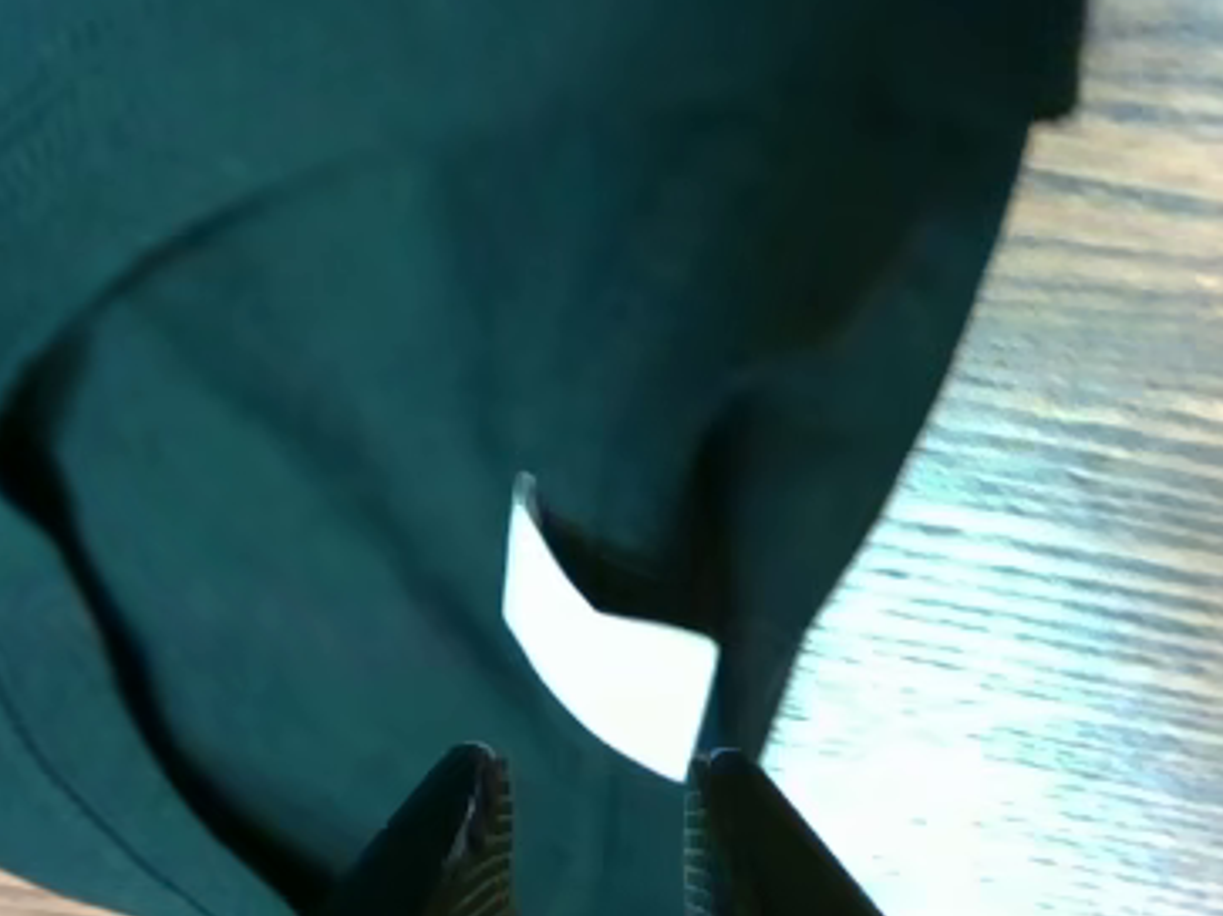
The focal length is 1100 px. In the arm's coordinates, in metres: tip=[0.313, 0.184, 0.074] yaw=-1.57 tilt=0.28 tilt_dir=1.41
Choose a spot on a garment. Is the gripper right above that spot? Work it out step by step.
Garment: at (224, 176)
Where the gripper would land: (743, 445)
Gap right in the image ≈ -0.087 m
Gap up in the image ≈ 0.036 m
Image right, in the arm's axes = (cos(yaw), sin(yaw)) = (cos(-1.57), sin(-1.57)) = (0.001, -1.000)
Image up, in the arm's axes = (-sin(yaw), cos(yaw)) = (1.000, 0.001)
Move = gap right * image right + gap up * image up = -0.087 * (0.001, -1.000) + 0.036 * (1.000, 0.001) = (0.036, 0.087) m
Target = tip + move = (0.313, 0.184) + (0.036, 0.087) = (0.349, 0.271) m
Distance to move = sqrt(0.036^2 + 0.087^2) = 0.094 m
Lined up (within 0.02 m)? 0.094 >= 0.02, so no
